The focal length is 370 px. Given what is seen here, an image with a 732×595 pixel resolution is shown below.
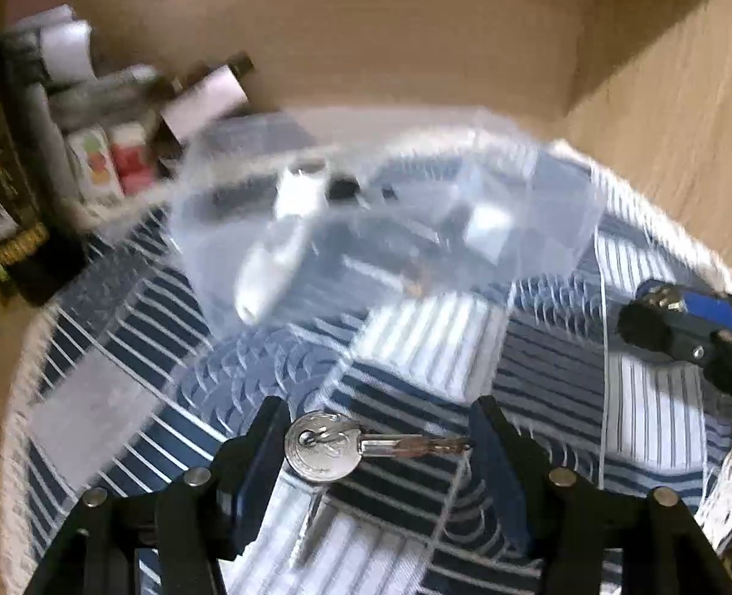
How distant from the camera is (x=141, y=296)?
0.698 ft

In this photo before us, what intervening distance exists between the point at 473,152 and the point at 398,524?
1.082ft

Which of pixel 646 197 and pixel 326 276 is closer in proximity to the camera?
pixel 326 276

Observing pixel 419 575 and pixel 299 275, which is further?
pixel 299 275

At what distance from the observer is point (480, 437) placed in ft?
0.338

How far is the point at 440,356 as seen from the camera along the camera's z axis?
0.649ft

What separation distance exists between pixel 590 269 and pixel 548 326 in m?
0.092

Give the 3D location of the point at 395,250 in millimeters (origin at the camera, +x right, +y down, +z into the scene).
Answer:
(15, -24, 188)

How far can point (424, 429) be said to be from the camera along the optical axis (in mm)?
167

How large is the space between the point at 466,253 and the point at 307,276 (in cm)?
9.1

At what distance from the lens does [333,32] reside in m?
0.314

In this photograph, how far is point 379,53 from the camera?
343 mm

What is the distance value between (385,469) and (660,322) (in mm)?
133

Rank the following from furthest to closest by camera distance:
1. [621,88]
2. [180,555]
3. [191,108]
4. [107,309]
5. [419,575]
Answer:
[621,88]
[191,108]
[107,309]
[419,575]
[180,555]

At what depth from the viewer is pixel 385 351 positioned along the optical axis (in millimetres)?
198

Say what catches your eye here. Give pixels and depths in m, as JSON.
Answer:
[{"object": "silver key", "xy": [324, 447], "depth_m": 0.108}]

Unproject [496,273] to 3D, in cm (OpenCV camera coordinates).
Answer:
(8.4, -1.6, 23.1)

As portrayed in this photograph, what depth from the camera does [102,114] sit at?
206mm
